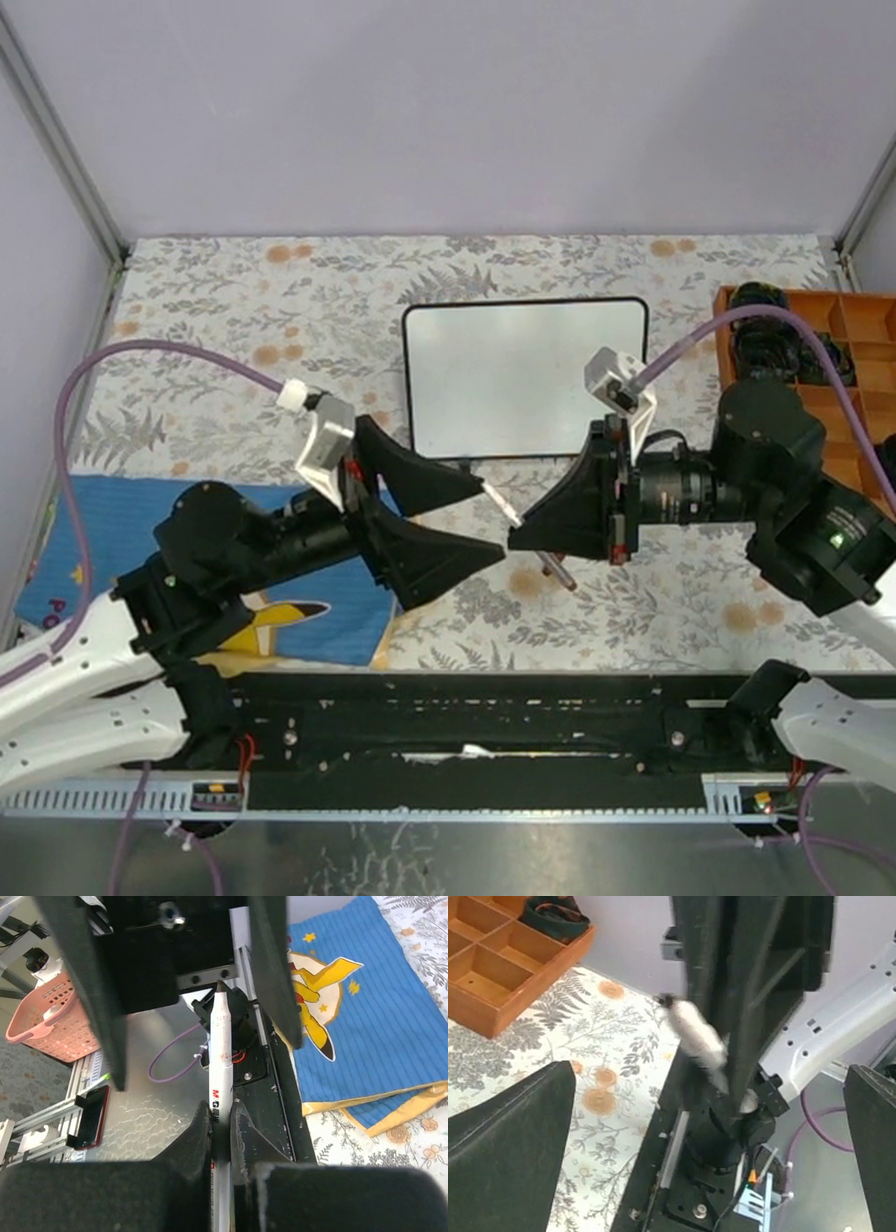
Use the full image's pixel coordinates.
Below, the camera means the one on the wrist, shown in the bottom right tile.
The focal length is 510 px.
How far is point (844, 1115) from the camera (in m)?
0.774
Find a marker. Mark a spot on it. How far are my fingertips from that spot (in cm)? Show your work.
Where the fingertips would meet: pixel (711, 1073), depth ~ 14.9 cm
Marker: pixel (694, 1034), depth ~ 15.7 cm
Ahead = object depth - fingertip depth = 15.7 - 14.9 = 0.8 cm
Right of the fingertips ~ -0.5 cm
Down from the fingertips ~ -1.1 cm
Distance = sqrt(ahead**2 + right**2 + down**2) = sqrt(0.8**2 + (-0.5)**2 + (-1.1)**2) = 1.4 cm
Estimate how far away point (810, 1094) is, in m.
0.775
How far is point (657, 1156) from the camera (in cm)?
57.0
